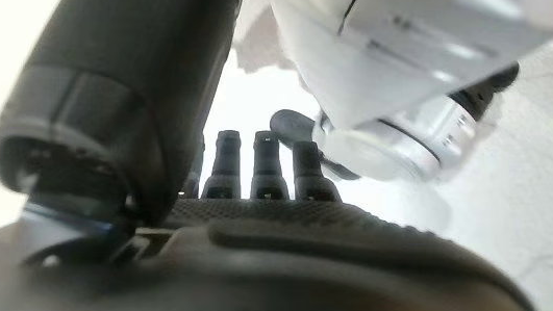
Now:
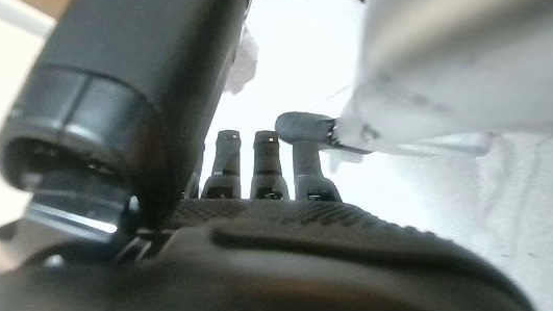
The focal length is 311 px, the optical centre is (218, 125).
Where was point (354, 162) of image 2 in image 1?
hidden
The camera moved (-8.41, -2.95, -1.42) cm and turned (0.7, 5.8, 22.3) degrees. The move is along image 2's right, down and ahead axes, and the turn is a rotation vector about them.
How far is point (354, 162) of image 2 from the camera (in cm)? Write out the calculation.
In image 1: hidden, so can't triangulate
Depth by eye ≈ 70.0 cm
